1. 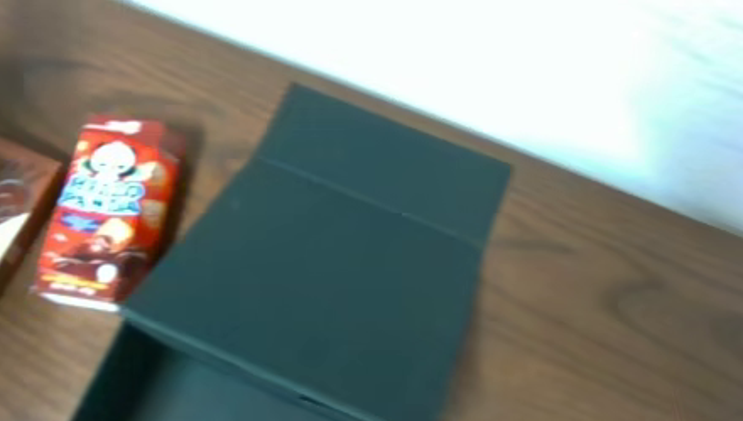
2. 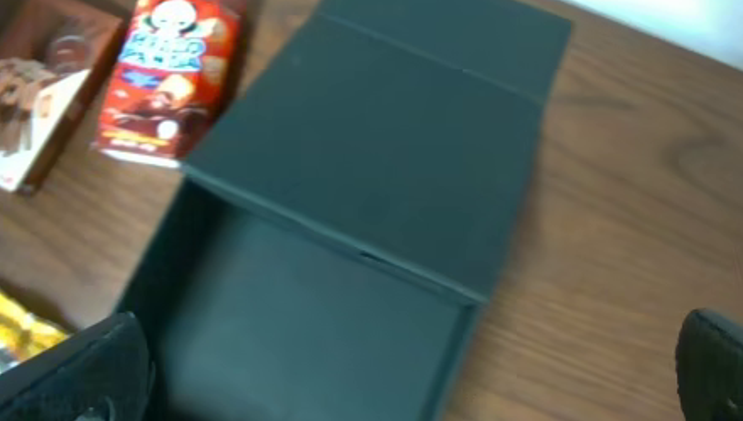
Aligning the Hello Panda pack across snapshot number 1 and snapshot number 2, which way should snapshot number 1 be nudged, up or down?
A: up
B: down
A
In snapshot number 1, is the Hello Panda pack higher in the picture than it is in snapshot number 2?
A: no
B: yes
A
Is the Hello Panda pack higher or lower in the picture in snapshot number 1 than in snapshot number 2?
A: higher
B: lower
B
